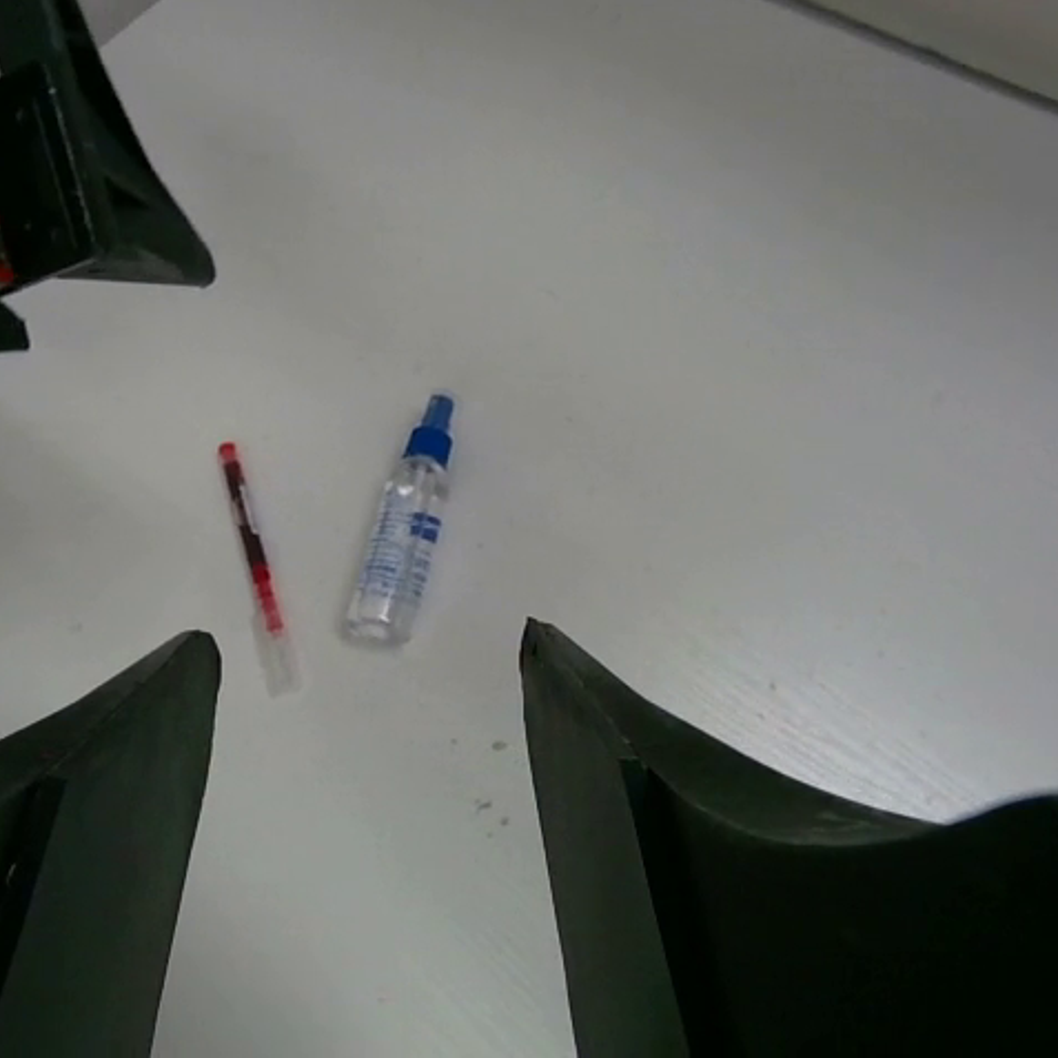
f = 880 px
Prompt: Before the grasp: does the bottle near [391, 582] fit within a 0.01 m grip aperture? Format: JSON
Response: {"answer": false}

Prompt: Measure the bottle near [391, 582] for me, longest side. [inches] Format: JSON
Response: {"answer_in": 5.1}

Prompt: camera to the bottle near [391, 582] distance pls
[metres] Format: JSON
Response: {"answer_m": 0.408}

